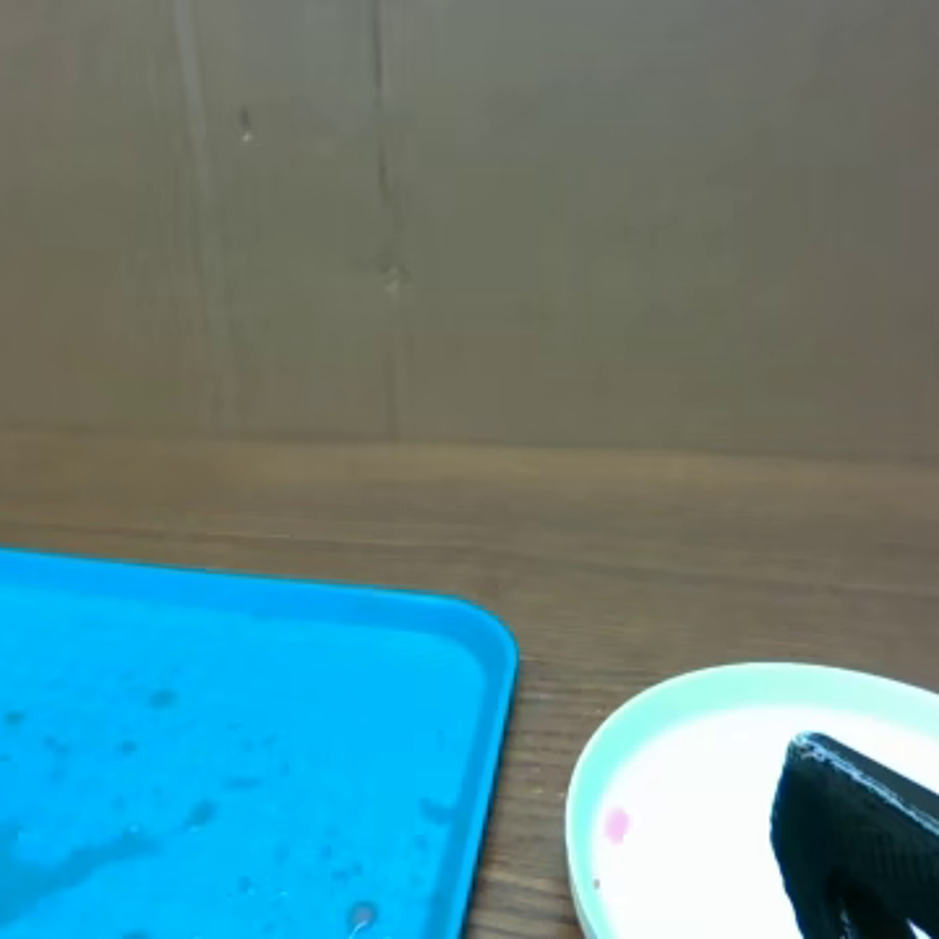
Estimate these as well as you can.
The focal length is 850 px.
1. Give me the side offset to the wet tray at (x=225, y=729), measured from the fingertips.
6.2 centimetres left
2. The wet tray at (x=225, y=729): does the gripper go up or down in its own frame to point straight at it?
Down
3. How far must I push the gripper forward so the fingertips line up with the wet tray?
About 21.3 centimetres
